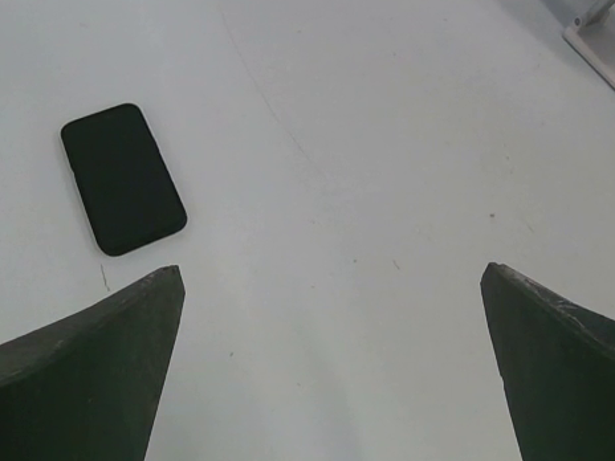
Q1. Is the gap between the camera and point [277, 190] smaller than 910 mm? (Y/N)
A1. Y

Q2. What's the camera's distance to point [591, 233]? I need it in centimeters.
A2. Somewhere near 45.2 cm.

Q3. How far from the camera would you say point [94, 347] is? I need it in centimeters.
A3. I'd say 10.3 cm.

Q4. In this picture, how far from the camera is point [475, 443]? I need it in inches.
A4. Somewhere near 14.5 in.

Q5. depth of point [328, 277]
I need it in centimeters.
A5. Maybe 42.9 cm.

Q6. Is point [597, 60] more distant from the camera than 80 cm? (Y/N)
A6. N

